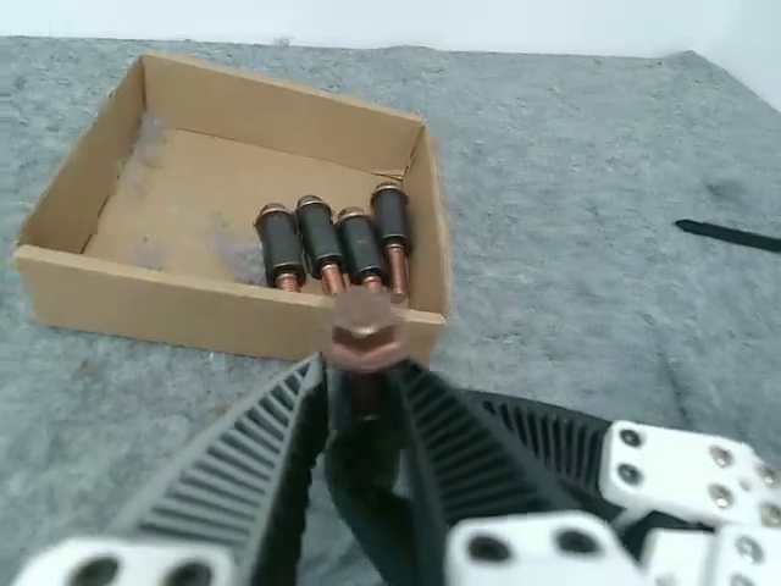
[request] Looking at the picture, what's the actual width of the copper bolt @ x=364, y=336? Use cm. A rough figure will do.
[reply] 2 cm.
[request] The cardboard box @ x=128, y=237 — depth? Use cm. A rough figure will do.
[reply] 27 cm.
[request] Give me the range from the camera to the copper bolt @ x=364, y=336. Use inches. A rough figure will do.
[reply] 5 in.
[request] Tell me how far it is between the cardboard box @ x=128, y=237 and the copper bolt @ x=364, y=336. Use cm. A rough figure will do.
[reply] 20 cm.
